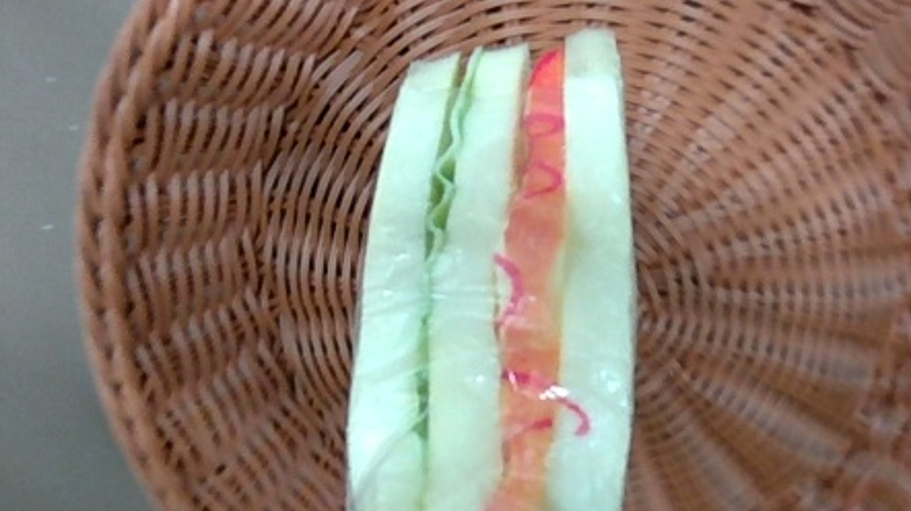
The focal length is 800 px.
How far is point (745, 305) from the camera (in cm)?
26.3
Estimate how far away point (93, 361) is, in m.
0.241
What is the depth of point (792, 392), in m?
0.270
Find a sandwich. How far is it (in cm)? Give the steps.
Position in the image: (493, 427)
Edges: (352, 389), (634, 395)
Span in the image = √((634 - 352)² + (395 - 389)²) = 282 px
Real span ≈ 4.8 cm
Depth = focal length × real span / span in the image = 800 × 4.8 / 282 = 13.6 cm
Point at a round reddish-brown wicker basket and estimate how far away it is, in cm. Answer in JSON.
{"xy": [860, 180], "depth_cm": 24.9}
